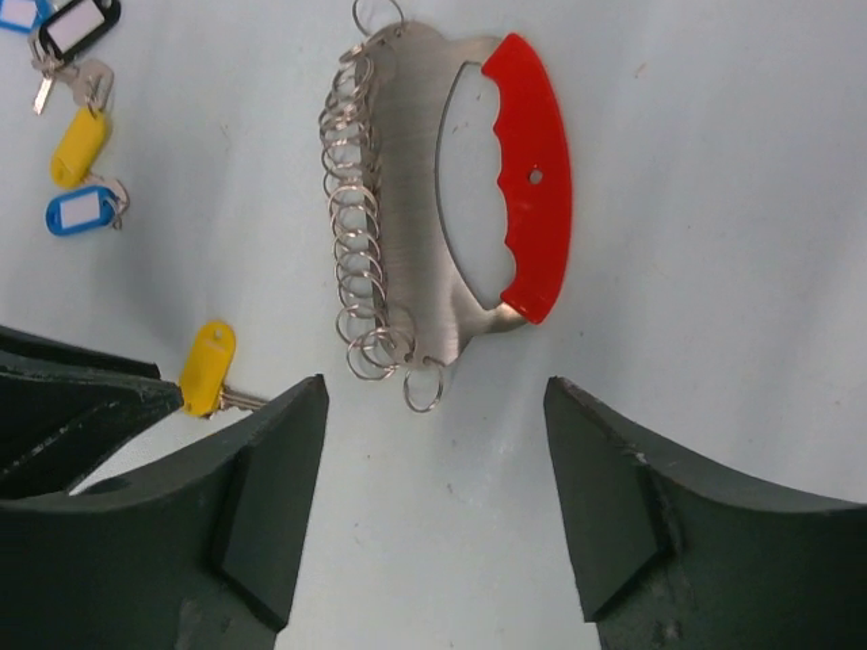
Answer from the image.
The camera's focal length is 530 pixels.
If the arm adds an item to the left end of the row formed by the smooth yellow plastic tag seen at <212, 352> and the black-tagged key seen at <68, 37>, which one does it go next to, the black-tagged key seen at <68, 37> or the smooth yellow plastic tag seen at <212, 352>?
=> the black-tagged key
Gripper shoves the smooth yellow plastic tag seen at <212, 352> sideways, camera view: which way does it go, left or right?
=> left
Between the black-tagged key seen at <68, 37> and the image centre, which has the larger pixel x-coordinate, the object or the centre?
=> the centre
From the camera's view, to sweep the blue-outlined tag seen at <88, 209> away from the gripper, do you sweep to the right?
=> no
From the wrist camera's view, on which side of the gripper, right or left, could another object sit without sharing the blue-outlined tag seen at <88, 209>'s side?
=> right
